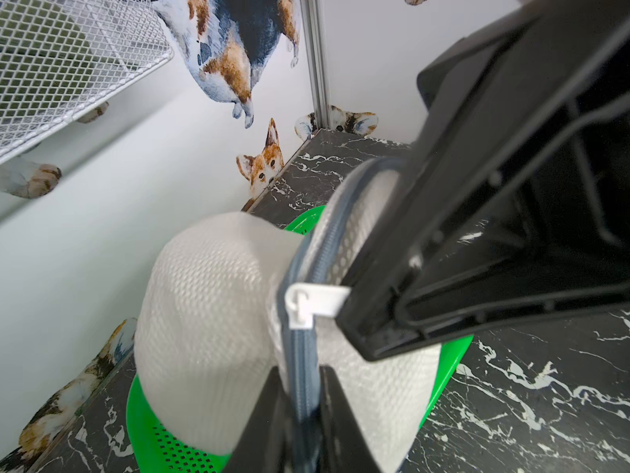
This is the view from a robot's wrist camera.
Query: If you measured straight from the spot at x=36, y=55 to the basket at x=163, y=447 with a ruler, what would you get? Spell it out.
Result: thirty-six centimetres
Query: So how far away from us is the spot at x=613, y=395 in this picture? Spell it out.
Result: thirty-two centimetres
Query: From where this photo was taken, how far away is the spot at x=150, y=217? Spell it out.
Result: forty-two centimetres
Query: Is the gap between the camera and the spot at x=60, y=161 smaller than 23 centimetres? Write 1 for yes and 0 for no.
Result: 0
